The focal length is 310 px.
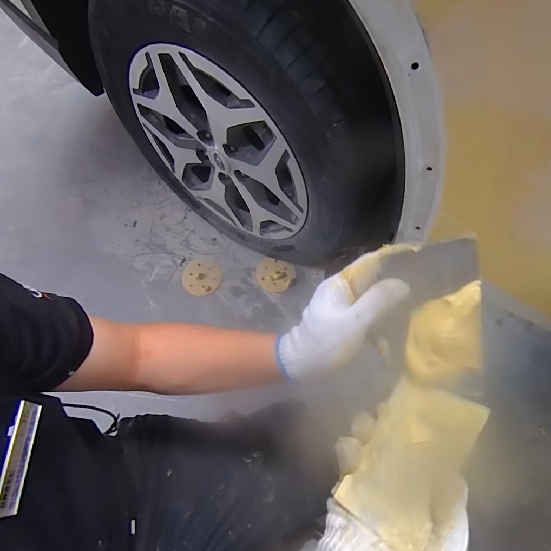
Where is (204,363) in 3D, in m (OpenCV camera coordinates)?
(-0.081, 0.102, 0.358)

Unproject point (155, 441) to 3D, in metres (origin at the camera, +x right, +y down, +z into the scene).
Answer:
(-0.193, 0.267, 0.498)

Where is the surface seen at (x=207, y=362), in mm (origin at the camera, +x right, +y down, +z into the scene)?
(-78, 100, 357)

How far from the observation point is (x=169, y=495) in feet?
1.532

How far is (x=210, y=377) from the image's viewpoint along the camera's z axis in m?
0.356

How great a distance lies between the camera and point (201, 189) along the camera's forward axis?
0.877 meters

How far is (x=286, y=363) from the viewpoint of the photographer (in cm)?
31.1

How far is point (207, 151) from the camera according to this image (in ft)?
2.336

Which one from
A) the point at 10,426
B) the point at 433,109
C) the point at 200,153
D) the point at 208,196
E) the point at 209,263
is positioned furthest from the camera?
the point at 209,263

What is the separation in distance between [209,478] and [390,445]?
13.41 inches

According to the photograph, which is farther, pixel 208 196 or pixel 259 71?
pixel 208 196

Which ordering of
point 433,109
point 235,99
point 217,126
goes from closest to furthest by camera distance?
point 433,109
point 235,99
point 217,126

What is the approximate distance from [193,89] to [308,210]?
30.7cm

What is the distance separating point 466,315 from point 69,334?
1.140 ft

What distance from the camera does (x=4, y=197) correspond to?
1.256 metres

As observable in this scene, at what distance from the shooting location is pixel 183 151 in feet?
2.498

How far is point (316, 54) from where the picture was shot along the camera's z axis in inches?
15.83

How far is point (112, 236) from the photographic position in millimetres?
1055

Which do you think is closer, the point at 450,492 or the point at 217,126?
the point at 450,492

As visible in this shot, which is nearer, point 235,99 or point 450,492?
point 450,492

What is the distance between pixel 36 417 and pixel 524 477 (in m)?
0.987

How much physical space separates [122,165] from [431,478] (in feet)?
4.476

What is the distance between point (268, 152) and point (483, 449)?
0.869m
